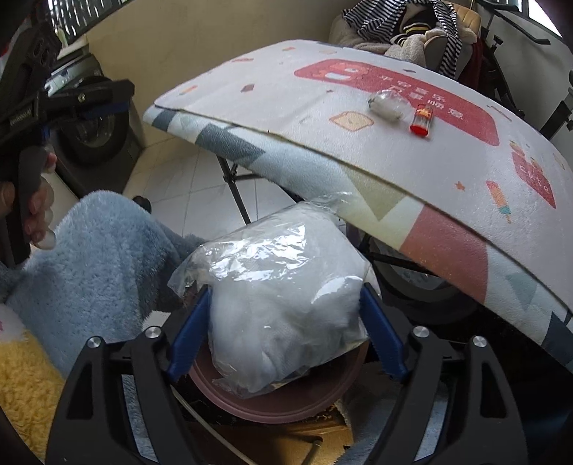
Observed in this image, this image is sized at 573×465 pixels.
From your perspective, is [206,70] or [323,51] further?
[206,70]

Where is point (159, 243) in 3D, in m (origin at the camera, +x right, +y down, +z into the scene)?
(-0.202, 0.018, 0.317)

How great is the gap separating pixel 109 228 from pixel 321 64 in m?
0.488

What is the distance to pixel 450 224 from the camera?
145 millimetres

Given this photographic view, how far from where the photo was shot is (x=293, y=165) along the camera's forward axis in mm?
201

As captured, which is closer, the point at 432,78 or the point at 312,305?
the point at 312,305

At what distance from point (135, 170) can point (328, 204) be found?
4.547 ft

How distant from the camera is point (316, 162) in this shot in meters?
0.197

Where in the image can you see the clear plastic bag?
(283,299)

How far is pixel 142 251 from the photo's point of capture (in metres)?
0.284

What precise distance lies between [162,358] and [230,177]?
0.529 m

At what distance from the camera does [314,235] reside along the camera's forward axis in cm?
12.9

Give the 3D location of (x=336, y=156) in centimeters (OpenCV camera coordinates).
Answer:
(4.6, -7.1, 19.6)

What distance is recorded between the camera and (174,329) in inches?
2.91

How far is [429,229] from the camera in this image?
14.8cm

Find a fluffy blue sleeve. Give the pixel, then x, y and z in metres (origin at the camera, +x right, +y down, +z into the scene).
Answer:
(101, 259), at (-0.233, 0.034, 0.210)

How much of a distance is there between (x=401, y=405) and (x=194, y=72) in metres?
1.365

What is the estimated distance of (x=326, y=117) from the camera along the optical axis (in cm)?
23.6

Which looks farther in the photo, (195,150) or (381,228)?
(195,150)
